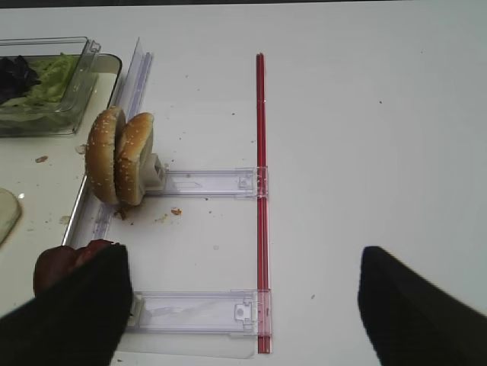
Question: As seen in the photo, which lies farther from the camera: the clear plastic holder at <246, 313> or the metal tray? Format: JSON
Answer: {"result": "metal tray"}

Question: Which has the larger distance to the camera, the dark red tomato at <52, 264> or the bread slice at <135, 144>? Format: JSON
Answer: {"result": "bread slice"}

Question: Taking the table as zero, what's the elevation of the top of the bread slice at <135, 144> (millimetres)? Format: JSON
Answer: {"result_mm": 85}

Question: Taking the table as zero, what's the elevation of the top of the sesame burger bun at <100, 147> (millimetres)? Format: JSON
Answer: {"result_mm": 102}

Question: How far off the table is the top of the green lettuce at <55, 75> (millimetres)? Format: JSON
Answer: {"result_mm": 32}

